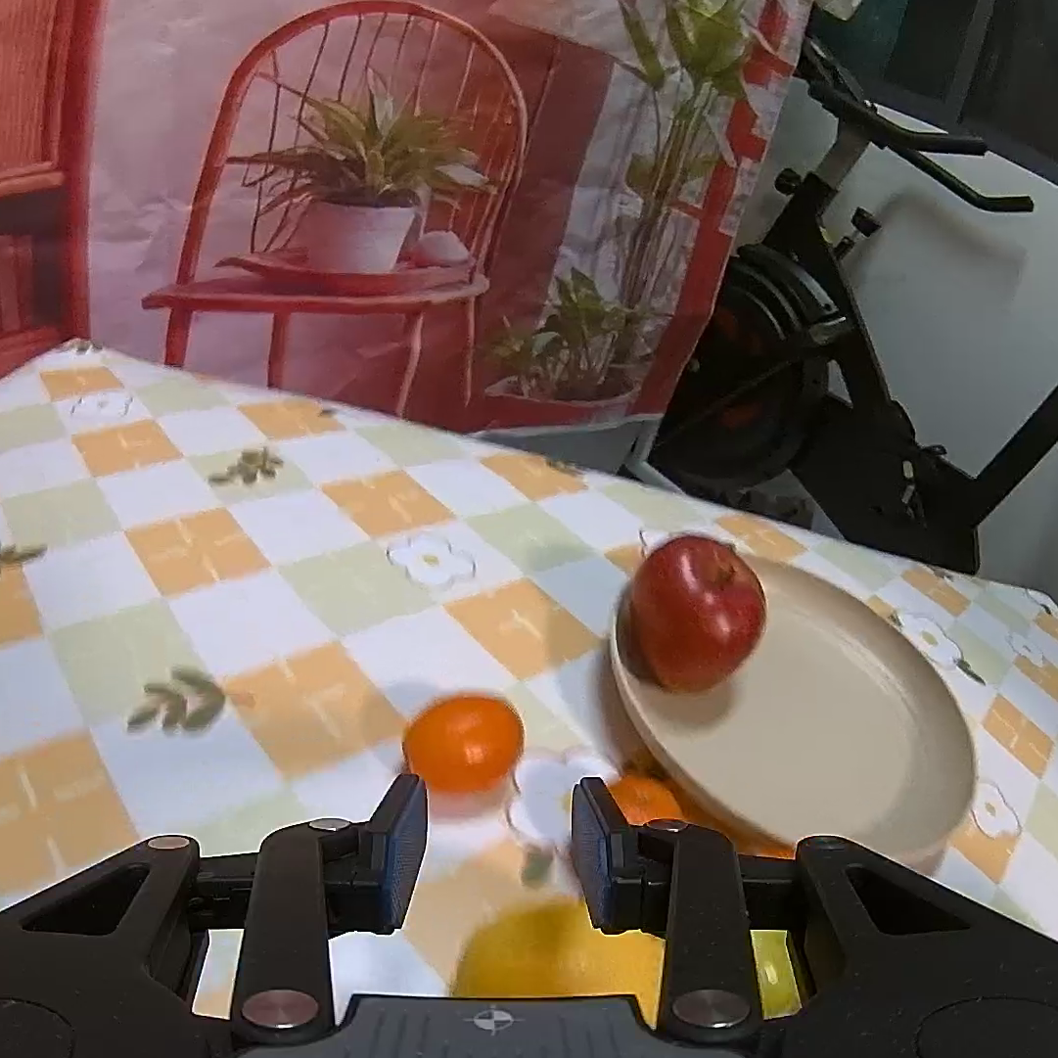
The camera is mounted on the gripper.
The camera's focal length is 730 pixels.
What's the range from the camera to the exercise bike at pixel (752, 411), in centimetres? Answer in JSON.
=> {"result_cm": 130.4}
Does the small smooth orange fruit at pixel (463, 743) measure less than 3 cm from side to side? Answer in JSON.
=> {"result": false}
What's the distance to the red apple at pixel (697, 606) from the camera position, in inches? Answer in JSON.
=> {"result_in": 11.5}
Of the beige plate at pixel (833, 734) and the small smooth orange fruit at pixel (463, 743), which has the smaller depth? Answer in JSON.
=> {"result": "small smooth orange fruit"}
